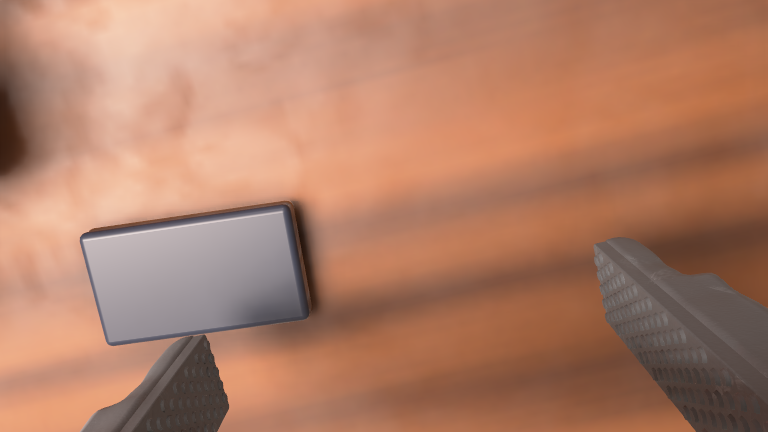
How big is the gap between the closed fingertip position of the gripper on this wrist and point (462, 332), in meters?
0.049

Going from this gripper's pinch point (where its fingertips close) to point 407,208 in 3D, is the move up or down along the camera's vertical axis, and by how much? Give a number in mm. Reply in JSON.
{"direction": "up", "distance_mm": 34}

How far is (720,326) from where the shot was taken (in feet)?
0.374

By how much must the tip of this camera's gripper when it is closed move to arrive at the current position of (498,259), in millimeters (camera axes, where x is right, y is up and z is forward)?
(33, 17, 37)

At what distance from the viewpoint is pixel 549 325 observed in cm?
22.5

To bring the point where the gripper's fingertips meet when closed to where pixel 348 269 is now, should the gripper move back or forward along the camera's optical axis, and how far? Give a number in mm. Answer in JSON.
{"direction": "forward", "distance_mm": 38}

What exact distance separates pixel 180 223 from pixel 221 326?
0.121 ft

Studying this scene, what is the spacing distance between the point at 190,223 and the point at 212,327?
0.118 ft

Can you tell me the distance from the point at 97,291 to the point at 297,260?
6.7cm

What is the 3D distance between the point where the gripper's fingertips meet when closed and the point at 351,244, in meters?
0.046

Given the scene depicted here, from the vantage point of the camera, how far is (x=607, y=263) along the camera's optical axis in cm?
16.2

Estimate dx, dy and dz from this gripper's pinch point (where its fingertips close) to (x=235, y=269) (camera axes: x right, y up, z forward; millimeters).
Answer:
(-54, 14, 28)

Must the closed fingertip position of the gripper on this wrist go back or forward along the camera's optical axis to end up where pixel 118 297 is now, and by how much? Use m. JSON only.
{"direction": "forward", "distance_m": 0.031}

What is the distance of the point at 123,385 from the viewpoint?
9.13 inches

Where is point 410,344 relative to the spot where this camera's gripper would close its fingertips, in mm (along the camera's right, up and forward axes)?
(3, -13, 44)

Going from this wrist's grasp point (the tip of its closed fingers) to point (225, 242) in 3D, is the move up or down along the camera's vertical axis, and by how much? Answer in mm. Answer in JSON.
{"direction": "up", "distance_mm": 23}

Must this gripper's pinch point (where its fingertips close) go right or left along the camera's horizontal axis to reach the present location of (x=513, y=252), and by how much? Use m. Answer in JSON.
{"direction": "right", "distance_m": 0.038}

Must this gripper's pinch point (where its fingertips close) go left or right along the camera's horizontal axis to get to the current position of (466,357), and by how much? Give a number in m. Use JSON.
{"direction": "right", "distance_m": 0.023}

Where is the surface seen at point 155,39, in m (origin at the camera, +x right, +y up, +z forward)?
(-0.072, 0.056, 0.205)

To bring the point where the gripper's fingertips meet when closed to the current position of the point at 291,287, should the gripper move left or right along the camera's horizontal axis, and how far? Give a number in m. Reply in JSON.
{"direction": "left", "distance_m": 0.036}
